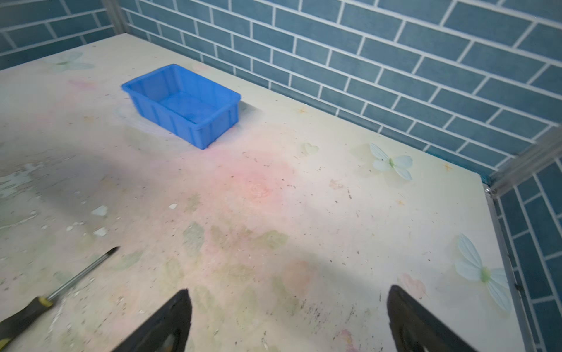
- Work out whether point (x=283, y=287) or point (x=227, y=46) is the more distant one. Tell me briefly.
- Farther: point (x=227, y=46)
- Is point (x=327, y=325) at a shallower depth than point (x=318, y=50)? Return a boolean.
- true
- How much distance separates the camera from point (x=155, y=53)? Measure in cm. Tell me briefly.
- Somewhere near 62.6 cm.
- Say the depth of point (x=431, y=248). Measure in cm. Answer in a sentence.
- It's 34.7 cm away.
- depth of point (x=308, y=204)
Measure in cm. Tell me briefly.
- About 36.2 cm.
